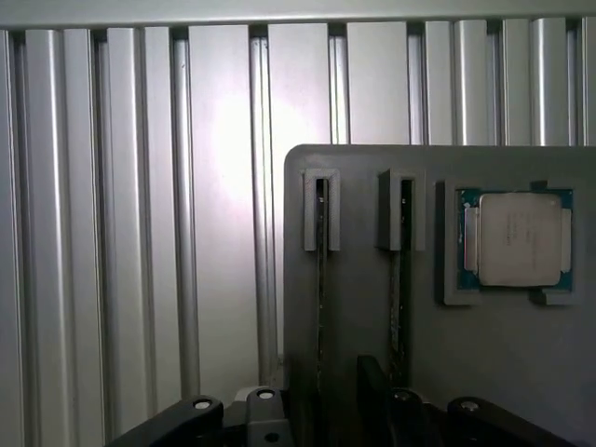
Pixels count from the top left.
(1) Looking at the square silver processor chip, how wide is it?
(A) 7.0 centimetres
(B) 3.8 centimetres
Solution: B
(2) Can you tell how far the square silver processor chip is from the camera?
(A) 6.5 centimetres
(B) 26.0 centimetres
(C) 16.3 centimetres
(D) 10.3 centimetres
Solution: C
